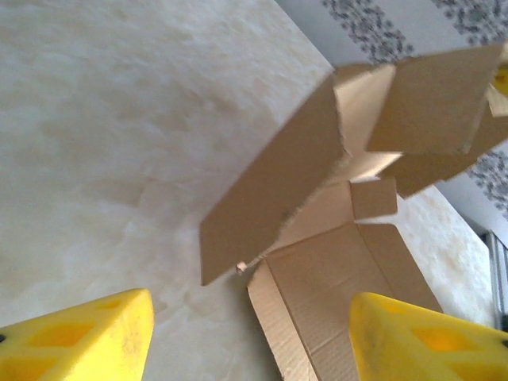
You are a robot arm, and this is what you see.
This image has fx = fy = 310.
In the pointing direction, the distance still to close between the jaws and the brown cardboard box at (294, 184) is 7.4 centimeters.
From the hand's current position, the brown cardboard box at (294, 184) is to the right.
